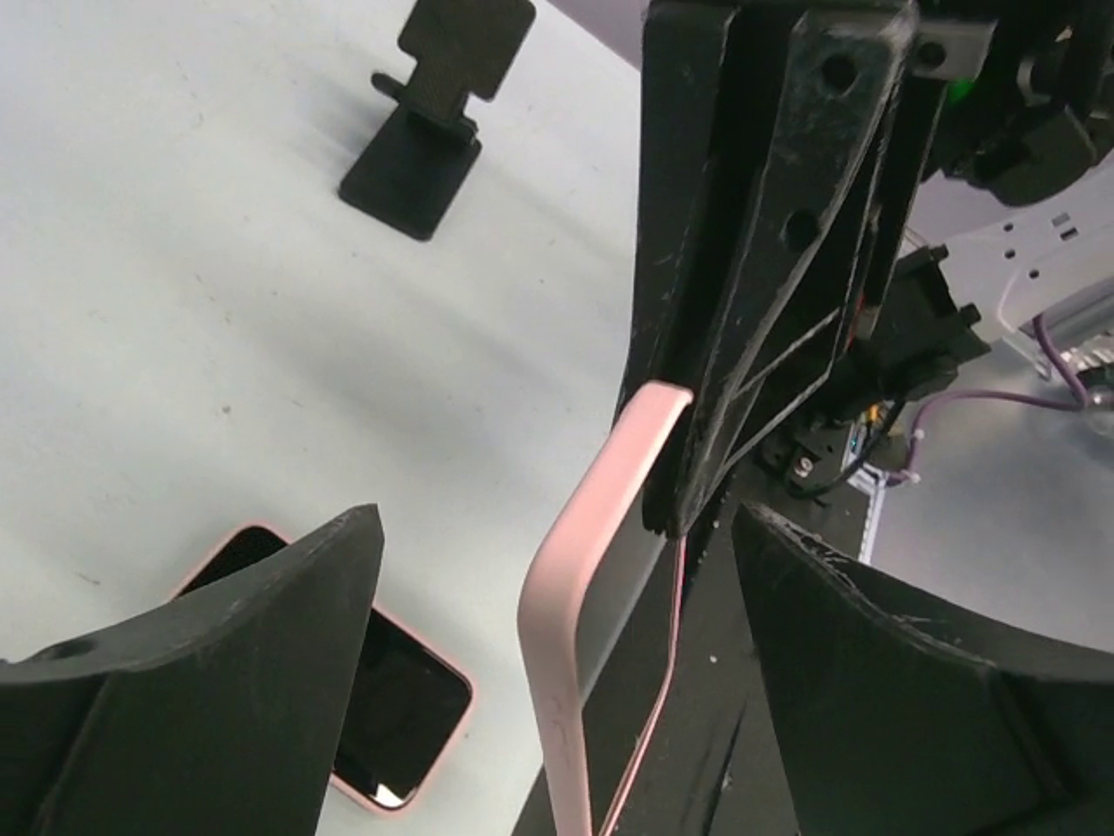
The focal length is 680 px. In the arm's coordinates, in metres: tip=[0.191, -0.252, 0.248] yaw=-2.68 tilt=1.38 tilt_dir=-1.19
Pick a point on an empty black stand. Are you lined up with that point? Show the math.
Empty black stand: at (436, 105)
Going straight down, the gripper lands at: (380, 659)
Offset right in the picture ≈ -0.016 m (measured in the arm's xy plane; from this camera angle, the point appears right of the landing spot)
Offset up in the picture ≈ 0.323 m
Picture right, in the arm's axes = (cos(yaw), sin(yaw)) = (cos(-2.68), sin(-2.68)) = (-0.895, -0.445)
Picture up, in the arm's axes = (-sin(yaw), cos(yaw)) = (0.445, -0.895)
Move = offset right · picture right + offset up · picture up = -0.016 · (-0.895, -0.445) + 0.323 · (0.445, -0.895) = (0.158, -0.282) m
Goal = tip + move = (0.191, -0.252) + (0.158, -0.282) = (0.349, -0.534) m
Length of the move = √(0.158² + (-0.282)²) = 0.323 m
Lined up (within 0.02 m)? 0.323 ≥ 0.02, so no
